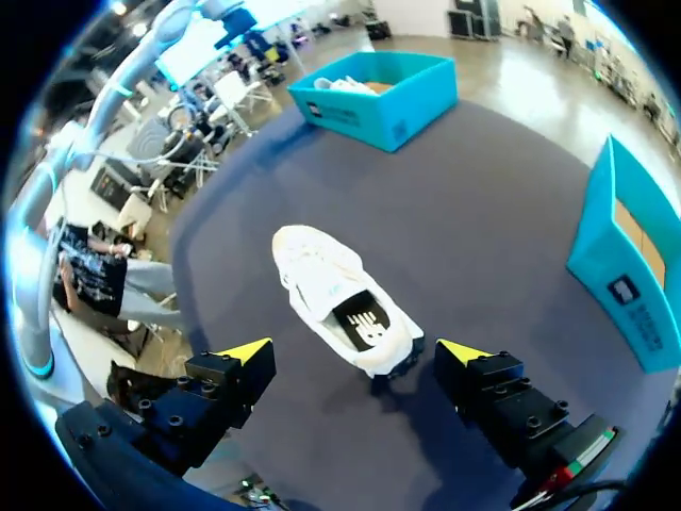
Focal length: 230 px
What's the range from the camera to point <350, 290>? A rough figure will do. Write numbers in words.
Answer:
two hundred forty-one millimetres
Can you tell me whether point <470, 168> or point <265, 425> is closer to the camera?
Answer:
point <265, 425>
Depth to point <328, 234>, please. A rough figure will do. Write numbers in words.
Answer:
four hundred one millimetres
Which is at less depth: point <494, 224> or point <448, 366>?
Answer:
point <448, 366>
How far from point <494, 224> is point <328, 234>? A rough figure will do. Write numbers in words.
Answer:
two hundred ninety-one millimetres
